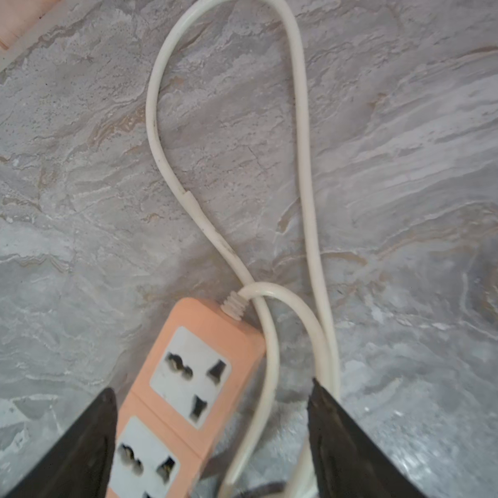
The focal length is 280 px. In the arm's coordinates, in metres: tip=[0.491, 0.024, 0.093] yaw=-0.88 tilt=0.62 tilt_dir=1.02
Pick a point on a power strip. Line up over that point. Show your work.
Power strip: at (199, 318)
Spot straight below the gripper: (235, 367)
Gap right in the image ≈ -0.018 m
Gap up in the image ≈ 0.020 m
Image right, in the arm's axes = (cos(yaw), sin(yaw)) = (cos(-0.88), sin(-0.88)) = (0.637, -0.771)
Image up, in the arm's axes = (-sin(yaw), cos(yaw)) = (0.771, 0.637)
Move = gap right × image right + gap up × image up = -0.018 × (0.637, -0.771) + 0.020 × (0.771, 0.637) = (0.004, 0.027) m
New position = tip + move = (0.491, 0.024) + (0.004, 0.027) = (0.495, 0.051) m
Length of the move = √(0.004² + 0.027²) = 0.027 m
Already lined up (within 0.02 m)? 0.027 ≥ 0.02, so no
